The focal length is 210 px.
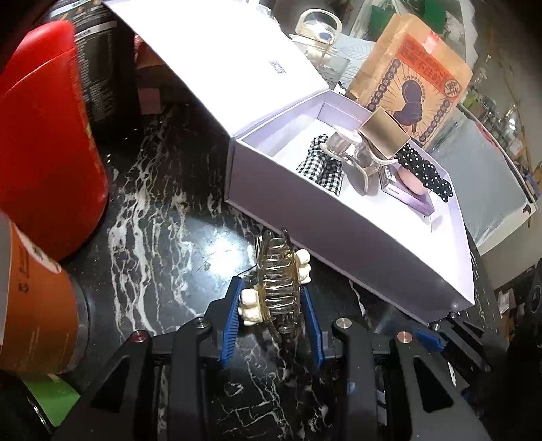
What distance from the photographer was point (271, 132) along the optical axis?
0.157 m

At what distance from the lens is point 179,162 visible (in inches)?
6.88

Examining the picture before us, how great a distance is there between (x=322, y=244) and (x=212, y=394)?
12.3cm

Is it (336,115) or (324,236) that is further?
(336,115)

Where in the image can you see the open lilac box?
[339,231]

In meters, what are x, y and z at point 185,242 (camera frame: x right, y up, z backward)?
(-0.059, -0.009, -0.137)

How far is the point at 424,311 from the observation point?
0.132 metres

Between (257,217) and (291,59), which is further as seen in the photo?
(291,59)

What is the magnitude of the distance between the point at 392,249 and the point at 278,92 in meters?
0.154

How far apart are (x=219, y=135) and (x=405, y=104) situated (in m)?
0.275

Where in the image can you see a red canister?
[44,136]

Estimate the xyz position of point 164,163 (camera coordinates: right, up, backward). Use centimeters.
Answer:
(-10.0, 6.3, -17.0)

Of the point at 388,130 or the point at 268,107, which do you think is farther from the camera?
the point at 388,130

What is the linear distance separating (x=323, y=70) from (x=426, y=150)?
24.0cm

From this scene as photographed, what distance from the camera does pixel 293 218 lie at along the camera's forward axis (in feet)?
0.459

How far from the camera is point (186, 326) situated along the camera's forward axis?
7.2 centimetres

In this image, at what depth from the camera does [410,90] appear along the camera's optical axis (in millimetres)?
201

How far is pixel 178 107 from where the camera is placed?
22.6 centimetres

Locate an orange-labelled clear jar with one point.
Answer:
(30, 299)

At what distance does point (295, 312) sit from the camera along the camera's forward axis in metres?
0.103
